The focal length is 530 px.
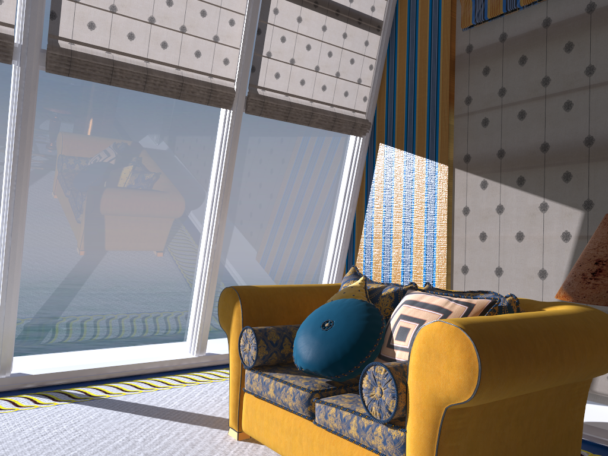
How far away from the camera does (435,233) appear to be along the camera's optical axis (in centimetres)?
446

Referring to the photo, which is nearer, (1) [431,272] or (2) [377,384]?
(2) [377,384]

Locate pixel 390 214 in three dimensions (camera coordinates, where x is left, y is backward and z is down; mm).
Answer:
(-702, -4888, -181)

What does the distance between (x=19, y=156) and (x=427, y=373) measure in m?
3.00

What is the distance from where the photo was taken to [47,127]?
23.4 metres

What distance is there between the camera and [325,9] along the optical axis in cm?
454

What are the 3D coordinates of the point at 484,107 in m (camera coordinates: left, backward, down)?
(-1.34, -4.17, -1.00)

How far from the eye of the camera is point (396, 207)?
4832mm

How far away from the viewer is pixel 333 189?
3042 centimetres

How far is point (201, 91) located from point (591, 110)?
9.09 ft

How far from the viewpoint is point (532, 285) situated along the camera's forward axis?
379 centimetres

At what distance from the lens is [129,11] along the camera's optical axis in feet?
11.9

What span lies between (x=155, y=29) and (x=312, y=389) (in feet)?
9.22

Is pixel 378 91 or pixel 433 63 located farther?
pixel 378 91

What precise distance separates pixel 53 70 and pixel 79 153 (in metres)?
22.8

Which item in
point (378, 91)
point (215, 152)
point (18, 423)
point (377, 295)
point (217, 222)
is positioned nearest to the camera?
point (377, 295)

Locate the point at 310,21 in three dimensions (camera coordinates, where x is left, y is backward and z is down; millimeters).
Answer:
(39, -4483, -1804)

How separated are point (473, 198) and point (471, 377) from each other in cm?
281

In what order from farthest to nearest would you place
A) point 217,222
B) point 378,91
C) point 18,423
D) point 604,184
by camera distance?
point 378,91
point 217,222
point 604,184
point 18,423

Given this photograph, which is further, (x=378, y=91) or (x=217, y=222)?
(x=378, y=91)

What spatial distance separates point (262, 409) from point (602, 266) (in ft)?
6.19

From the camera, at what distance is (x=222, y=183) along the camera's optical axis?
4.34m

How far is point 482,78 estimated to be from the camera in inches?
165
